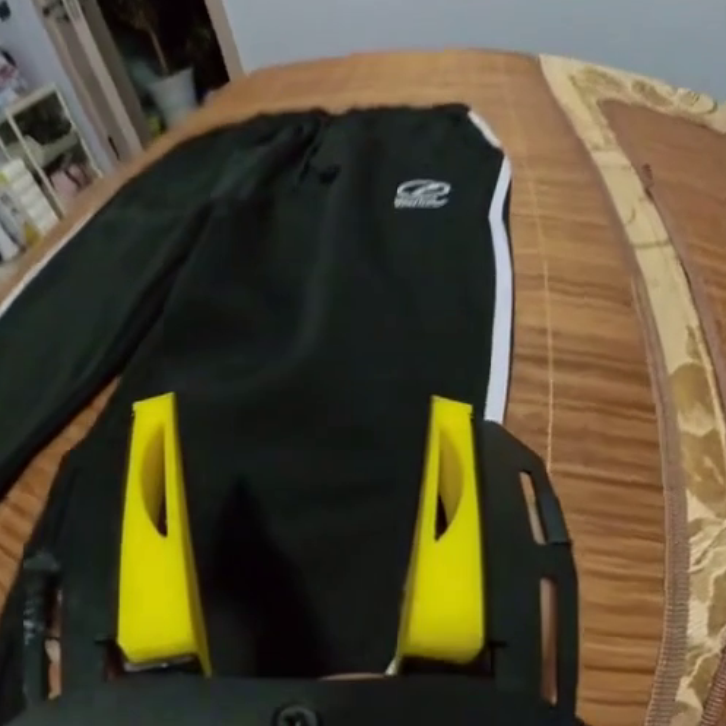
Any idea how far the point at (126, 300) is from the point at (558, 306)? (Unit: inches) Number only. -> 14.0
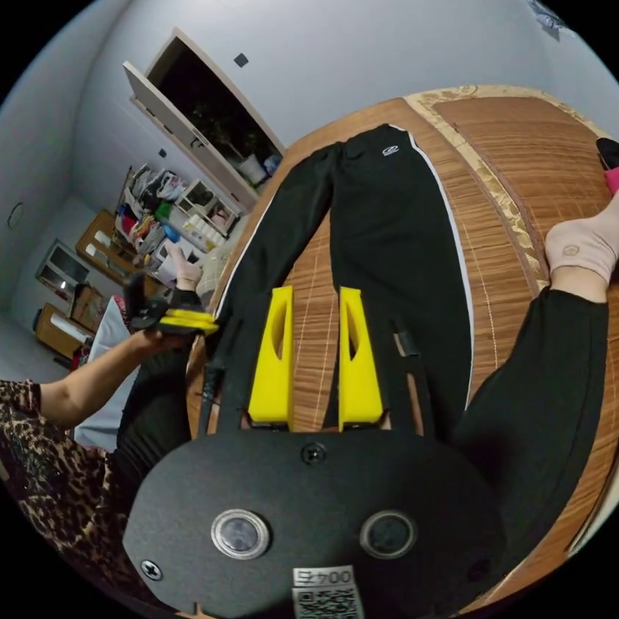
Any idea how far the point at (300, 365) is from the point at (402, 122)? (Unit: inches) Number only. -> 36.5
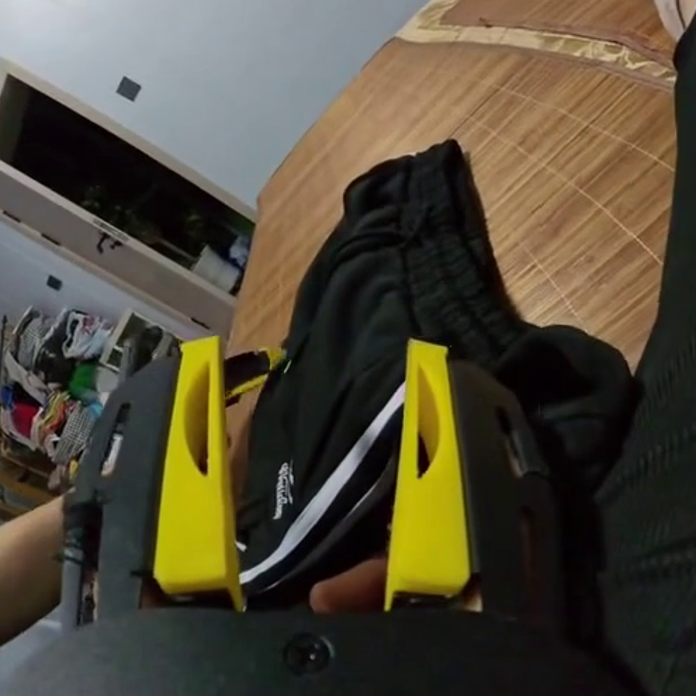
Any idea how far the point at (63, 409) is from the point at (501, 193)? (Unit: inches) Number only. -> 114.3
